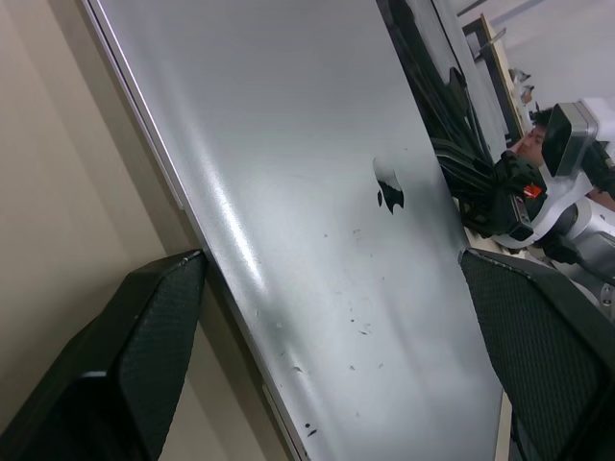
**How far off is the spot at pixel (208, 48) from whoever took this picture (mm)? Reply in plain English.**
Around 101 mm.

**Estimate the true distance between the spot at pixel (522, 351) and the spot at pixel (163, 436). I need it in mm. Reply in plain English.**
My estimate is 72 mm.

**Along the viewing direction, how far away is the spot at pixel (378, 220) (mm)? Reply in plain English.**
158 mm, roughly.

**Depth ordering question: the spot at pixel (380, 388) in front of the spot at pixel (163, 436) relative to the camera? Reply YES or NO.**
NO

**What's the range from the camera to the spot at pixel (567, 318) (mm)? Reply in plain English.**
61 mm.

